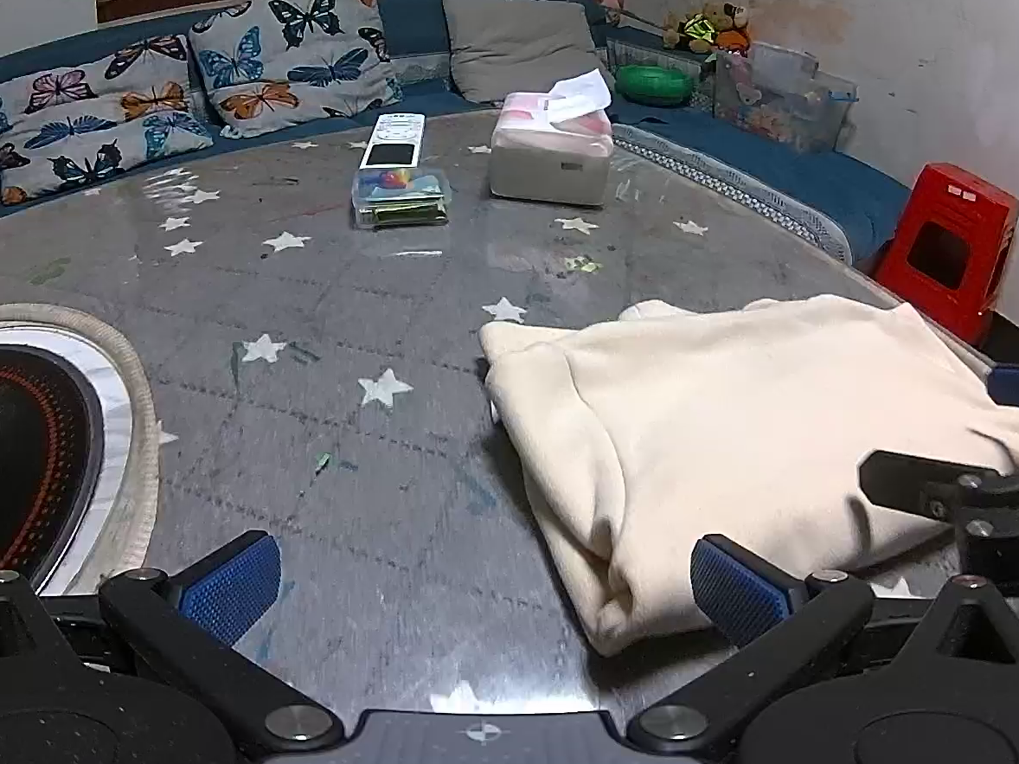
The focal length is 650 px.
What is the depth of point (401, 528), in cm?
22.4
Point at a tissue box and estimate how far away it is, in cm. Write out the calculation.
Position in the image: (561, 162)
Endpoints: (490, 141), (611, 155)
Size in the image = √((611 - 490)² + (155 - 141)²) = 122 px
Physical size ≈ 8.7 cm
Distance from the camera = focal length × physical size / size in the image = 650 × 8.7 / 122 = 46.4 cm
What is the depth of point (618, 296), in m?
0.360
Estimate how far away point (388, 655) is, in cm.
18.3
